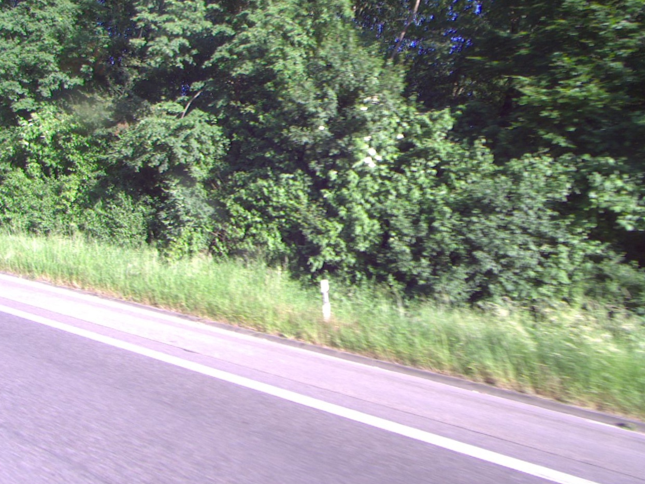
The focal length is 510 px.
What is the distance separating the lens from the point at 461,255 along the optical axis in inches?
449

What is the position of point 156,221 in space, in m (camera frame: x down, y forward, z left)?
(-0.65, 16.61, 5.43)

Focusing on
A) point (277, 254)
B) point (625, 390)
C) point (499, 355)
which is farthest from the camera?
point (277, 254)

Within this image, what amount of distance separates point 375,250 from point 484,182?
3021mm

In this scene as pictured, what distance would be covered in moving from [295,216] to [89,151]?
960 centimetres

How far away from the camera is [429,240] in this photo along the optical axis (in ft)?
37.7

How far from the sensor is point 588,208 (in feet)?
34.4

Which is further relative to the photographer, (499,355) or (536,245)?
(536,245)

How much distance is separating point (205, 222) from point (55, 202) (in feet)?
27.6

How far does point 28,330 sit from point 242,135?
9.49 m

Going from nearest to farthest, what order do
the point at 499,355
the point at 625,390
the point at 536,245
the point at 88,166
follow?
1. the point at 625,390
2. the point at 499,355
3. the point at 536,245
4. the point at 88,166

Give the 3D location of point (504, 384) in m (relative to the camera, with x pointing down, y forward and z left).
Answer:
(2.01, 7.50, -2.67)

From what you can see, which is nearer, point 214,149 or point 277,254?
point 277,254

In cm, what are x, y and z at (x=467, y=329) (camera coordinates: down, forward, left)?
(137, 834, -235)

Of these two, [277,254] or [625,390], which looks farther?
[277,254]

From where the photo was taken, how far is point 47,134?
19.5 meters

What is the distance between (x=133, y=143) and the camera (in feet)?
52.3

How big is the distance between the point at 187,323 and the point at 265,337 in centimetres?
168

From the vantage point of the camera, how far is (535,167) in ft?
36.3

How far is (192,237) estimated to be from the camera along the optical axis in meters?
15.5

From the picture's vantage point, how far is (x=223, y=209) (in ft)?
50.0

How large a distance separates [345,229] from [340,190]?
107cm

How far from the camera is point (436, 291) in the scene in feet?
36.8
